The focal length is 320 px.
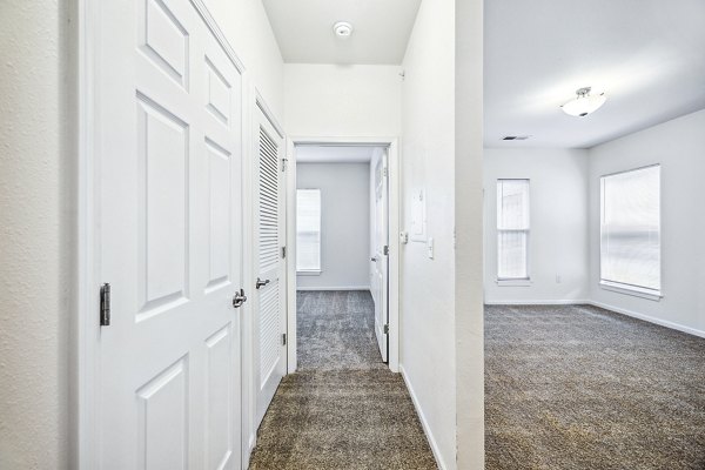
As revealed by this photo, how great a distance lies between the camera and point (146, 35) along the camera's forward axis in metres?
0.85

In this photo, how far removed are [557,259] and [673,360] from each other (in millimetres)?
2443

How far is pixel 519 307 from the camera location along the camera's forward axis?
17.1 feet

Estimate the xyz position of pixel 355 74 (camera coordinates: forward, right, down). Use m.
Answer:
(2.74, 0.03, -1.37)

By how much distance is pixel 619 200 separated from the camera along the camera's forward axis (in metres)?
4.81

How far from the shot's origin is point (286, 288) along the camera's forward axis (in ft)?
8.78

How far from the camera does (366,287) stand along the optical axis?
6617 millimetres

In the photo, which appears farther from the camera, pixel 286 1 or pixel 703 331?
pixel 703 331

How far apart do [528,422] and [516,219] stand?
399cm

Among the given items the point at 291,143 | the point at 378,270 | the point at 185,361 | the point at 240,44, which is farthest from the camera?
the point at 378,270

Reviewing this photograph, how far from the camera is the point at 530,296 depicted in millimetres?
5398

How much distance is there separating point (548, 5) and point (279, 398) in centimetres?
318

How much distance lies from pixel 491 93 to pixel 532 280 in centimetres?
344

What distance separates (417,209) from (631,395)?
2.18m

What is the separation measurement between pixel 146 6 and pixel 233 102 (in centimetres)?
63

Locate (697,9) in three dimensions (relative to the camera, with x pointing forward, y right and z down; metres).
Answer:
(2.04, 2.19, -1.43)

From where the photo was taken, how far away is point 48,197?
23.6 inches

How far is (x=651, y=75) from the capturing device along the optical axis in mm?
2910

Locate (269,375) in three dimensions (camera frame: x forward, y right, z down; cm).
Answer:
(221, -57, 97)

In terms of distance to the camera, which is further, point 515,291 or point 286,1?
point 515,291

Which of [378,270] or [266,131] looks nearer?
[266,131]

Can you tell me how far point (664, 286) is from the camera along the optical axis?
416 cm

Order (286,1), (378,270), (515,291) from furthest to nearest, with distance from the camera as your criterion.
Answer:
1. (515,291)
2. (378,270)
3. (286,1)
